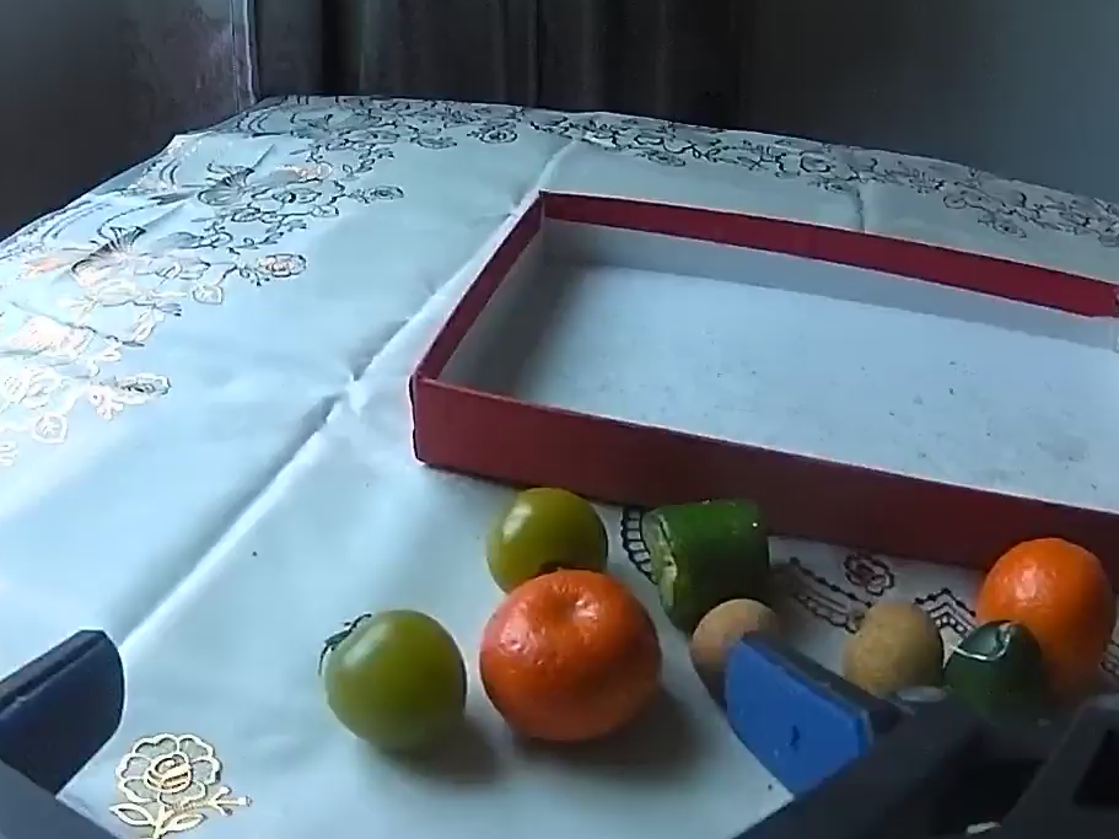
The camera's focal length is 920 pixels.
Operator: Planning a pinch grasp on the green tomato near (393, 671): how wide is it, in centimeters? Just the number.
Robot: 3.4
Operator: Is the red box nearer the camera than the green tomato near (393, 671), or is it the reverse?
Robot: green tomato
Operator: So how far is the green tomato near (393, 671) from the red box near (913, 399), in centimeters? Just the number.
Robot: 25.3
